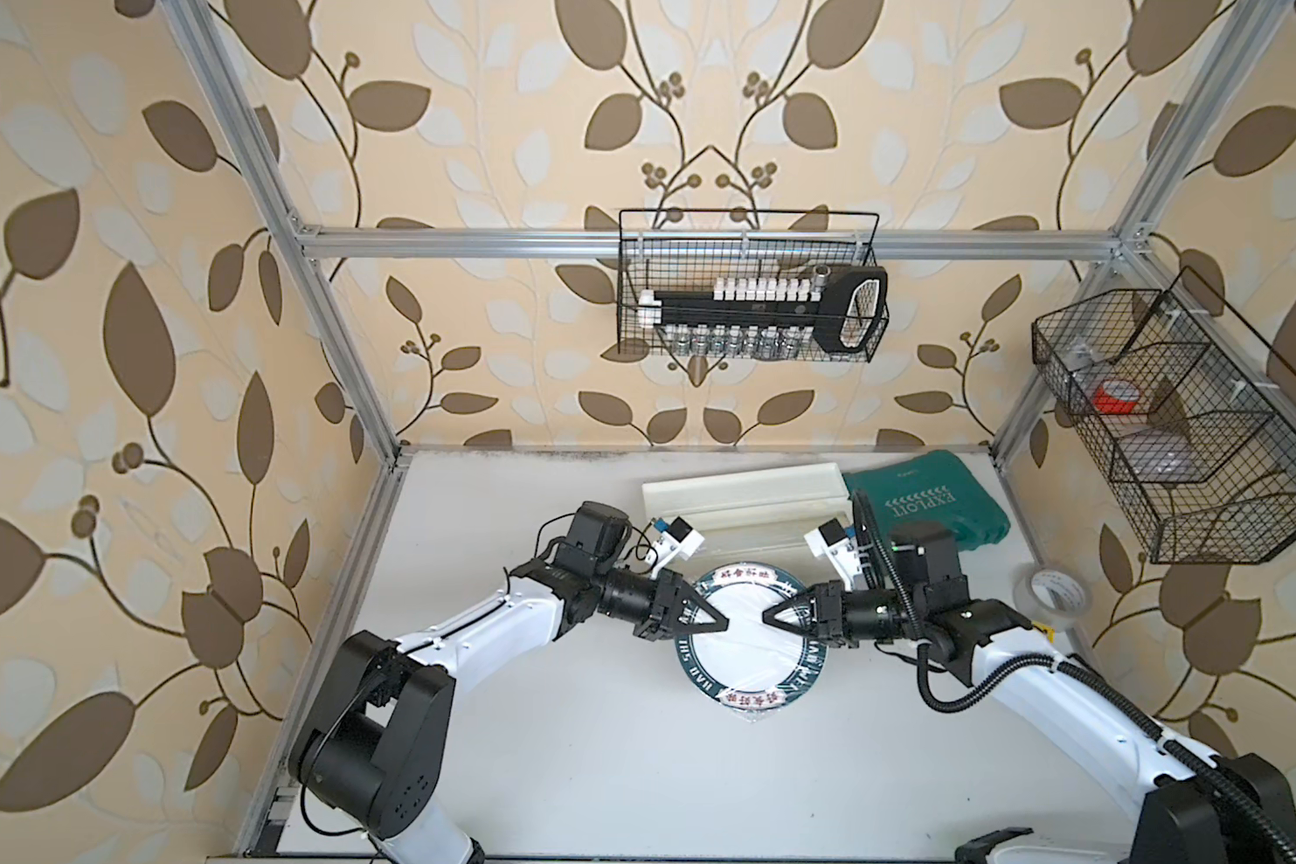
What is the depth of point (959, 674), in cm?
60.8
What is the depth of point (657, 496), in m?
1.051
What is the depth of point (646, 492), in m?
1.064
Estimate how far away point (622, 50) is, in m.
0.771
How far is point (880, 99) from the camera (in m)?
0.809
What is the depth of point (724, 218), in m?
0.924
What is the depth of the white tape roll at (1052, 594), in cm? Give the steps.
Opposite edges: (1014, 580), (1089, 609)
Actual size ≈ 11.8 cm
Size in pixels = sqrt((1089 - 1014)^2 + (609 - 580)^2) = 80 px
Focal length ≈ 640 px
Distance from the camera = focal length * actual size / size in pixels = 640 * 11.8 / 80 = 94.4 cm
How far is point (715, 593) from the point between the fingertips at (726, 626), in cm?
4.2
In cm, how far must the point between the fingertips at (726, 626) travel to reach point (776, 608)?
6.4
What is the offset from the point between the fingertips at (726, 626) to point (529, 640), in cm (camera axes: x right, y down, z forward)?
-20.6, -1.5, -16.3
